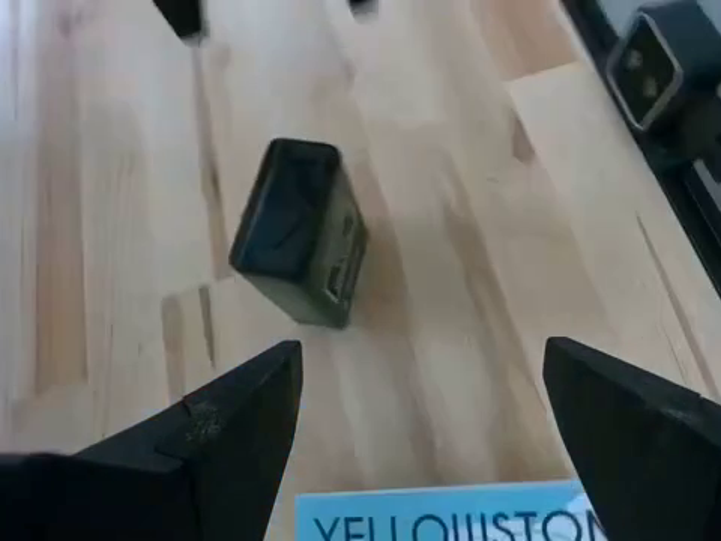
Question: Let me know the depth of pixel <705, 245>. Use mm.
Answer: 233 millimetres.

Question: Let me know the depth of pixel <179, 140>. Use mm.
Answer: 311 millimetres.

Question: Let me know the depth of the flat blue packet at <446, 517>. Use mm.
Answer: 203 millimetres.

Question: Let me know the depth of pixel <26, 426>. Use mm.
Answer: 261 millimetres.

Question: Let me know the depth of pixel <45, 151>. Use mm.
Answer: 327 millimetres.

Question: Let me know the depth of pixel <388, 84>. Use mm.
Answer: 299 millimetres.

